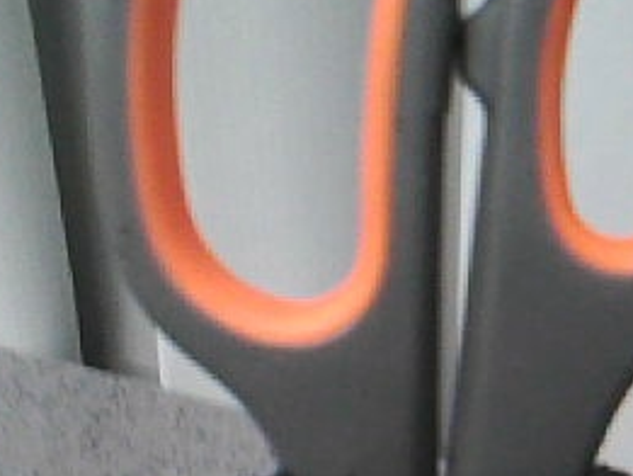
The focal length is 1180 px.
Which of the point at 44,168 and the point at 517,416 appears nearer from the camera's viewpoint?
the point at 517,416

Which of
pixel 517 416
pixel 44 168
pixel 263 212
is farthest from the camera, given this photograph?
pixel 44 168

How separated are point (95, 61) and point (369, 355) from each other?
37mm

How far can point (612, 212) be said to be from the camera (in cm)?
34.4

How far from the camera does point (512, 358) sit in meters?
0.105

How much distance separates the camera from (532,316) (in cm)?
10.4

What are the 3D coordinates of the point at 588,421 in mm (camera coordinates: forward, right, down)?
(105, 24, 16)

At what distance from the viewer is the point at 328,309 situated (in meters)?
0.109

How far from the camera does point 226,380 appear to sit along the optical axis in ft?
0.363

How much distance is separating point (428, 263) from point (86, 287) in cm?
39.1

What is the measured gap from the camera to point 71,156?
461mm

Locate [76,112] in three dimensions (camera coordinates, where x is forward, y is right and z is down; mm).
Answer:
(455, -89, -46)

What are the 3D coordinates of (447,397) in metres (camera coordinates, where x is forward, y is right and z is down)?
(0.122, 0.014, 0.016)

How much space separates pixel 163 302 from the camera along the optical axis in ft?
0.367

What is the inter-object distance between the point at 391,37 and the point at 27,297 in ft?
1.291

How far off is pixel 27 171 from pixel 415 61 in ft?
1.206

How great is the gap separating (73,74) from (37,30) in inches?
0.79

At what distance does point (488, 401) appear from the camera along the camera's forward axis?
10.6cm

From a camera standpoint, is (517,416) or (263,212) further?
(263,212)

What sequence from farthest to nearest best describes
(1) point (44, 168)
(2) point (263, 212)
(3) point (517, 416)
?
(1) point (44, 168), (2) point (263, 212), (3) point (517, 416)

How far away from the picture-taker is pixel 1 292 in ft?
1.569

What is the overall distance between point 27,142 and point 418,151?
363mm
